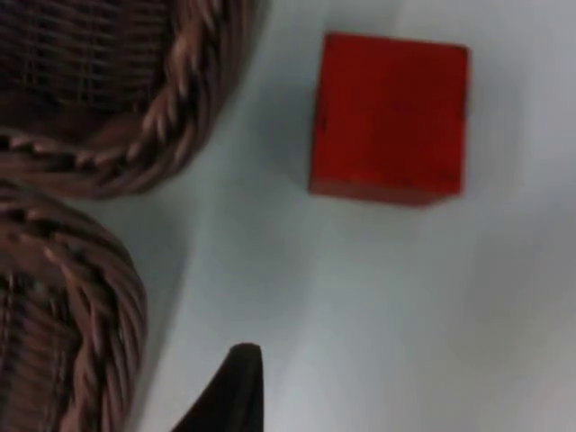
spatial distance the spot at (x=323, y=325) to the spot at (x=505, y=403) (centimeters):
7.9
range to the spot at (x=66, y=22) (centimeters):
22.3
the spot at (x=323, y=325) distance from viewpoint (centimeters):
22.6
